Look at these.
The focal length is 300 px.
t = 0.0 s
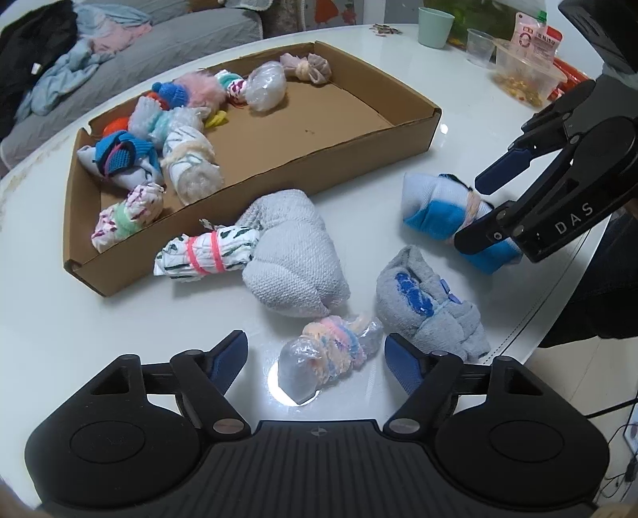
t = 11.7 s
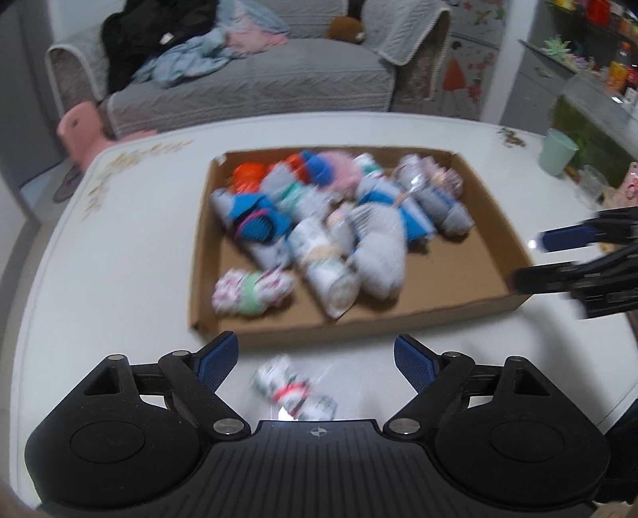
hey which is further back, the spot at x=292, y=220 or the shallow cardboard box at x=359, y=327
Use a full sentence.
Of the spot at x=292, y=220 and the shallow cardboard box at x=359, y=327, the more remote from the camera is the spot at x=292, y=220.
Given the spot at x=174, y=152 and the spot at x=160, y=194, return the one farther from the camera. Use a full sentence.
In terms of distance to the camera, between the spot at x=174, y=152 and the spot at x=160, y=194 the larger belongs to the spot at x=174, y=152.
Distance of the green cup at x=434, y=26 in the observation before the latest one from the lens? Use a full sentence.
Looking through the camera, the green cup at x=434, y=26 in the observation before the latest one is about 0.396 meters away.
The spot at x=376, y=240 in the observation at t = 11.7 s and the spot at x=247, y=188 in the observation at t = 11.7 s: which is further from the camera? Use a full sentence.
From the camera's viewpoint, the farther of the spot at x=376, y=240 in the observation at t = 11.7 s and the spot at x=247, y=188 in the observation at t = 11.7 s is the spot at x=247, y=188 in the observation at t = 11.7 s.
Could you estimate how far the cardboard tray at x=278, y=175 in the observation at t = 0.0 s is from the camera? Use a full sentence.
The depth of the cardboard tray at x=278, y=175 in the observation at t = 0.0 s is 0.187 meters.
